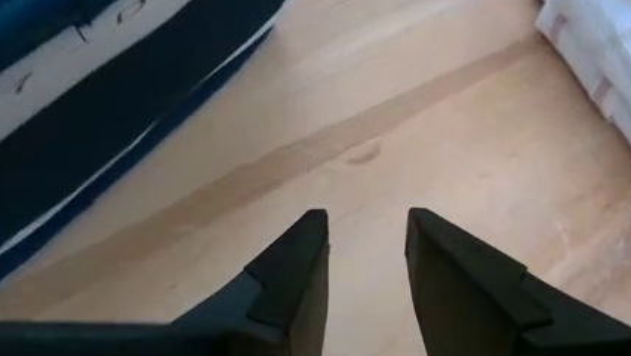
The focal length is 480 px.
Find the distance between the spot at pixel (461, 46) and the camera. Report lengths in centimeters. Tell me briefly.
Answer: About 25.3 centimetres.
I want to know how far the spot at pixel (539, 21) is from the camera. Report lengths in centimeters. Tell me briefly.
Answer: Estimated at 25.6 centimetres.
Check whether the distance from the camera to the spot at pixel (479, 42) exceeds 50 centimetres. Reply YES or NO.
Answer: NO.
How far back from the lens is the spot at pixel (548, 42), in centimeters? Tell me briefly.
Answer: About 26.6 centimetres from the camera.
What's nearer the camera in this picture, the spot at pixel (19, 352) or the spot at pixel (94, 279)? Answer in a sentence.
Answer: That would be the spot at pixel (19, 352).
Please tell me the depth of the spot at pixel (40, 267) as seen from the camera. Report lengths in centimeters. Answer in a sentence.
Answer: I'd say 17.5 centimetres.
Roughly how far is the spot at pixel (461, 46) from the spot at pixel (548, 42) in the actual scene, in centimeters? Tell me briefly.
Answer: approx 5.5 centimetres
